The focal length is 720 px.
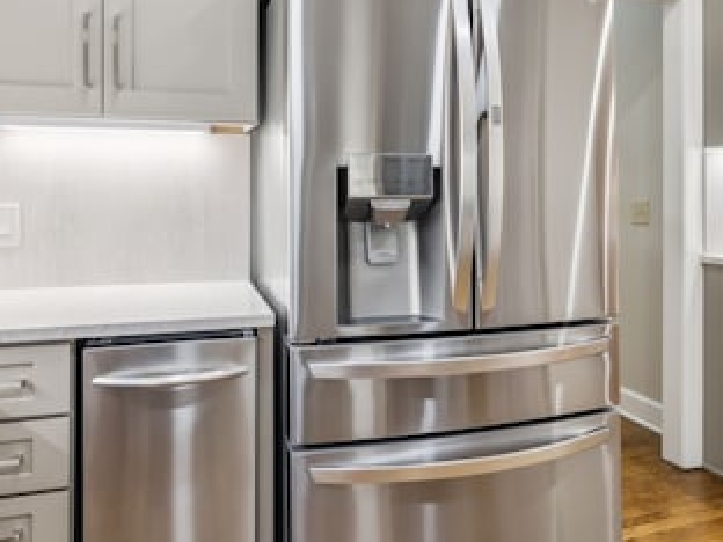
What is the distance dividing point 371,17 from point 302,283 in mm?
650

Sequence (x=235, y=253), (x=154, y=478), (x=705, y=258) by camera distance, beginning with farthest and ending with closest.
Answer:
(x=705, y=258) > (x=235, y=253) > (x=154, y=478)

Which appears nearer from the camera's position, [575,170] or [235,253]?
[575,170]

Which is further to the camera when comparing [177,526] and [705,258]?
[705,258]

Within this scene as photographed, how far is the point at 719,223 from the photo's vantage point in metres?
3.05

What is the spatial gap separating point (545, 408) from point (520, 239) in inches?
17.5

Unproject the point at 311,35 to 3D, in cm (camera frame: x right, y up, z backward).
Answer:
(-12, 55, -164)

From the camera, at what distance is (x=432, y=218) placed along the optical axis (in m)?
1.80

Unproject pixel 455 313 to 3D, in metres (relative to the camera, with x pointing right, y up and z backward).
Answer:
(0.23, -0.10, -1.79)

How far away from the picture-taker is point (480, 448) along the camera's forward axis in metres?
1.83

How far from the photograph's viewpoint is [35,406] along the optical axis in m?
1.64

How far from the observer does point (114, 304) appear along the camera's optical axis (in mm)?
1929

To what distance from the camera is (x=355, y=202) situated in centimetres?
171

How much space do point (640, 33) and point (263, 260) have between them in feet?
7.84

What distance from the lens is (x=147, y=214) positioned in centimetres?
226

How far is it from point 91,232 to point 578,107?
1465 mm

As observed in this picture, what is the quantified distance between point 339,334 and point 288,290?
16 centimetres

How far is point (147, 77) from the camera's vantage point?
1.92 meters

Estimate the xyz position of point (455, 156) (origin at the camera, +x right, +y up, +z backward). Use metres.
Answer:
(0.23, 0.28, -1.74)

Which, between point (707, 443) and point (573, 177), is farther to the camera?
point (707, 443)

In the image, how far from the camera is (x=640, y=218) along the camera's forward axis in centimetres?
354

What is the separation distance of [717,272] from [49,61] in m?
2.63

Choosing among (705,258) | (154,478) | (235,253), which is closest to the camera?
(154,478)
